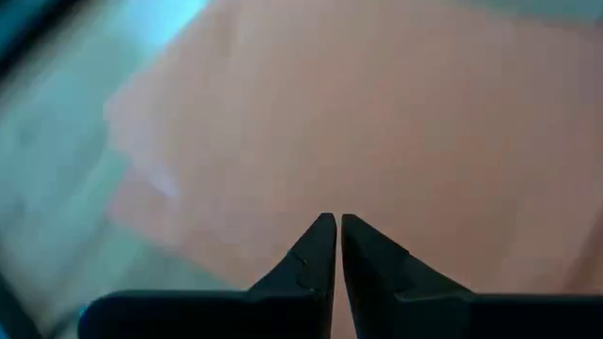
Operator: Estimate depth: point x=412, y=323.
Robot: around 4.8 cm
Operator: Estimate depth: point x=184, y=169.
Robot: around 21.7 cm
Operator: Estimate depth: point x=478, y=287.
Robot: around 15.4 cm
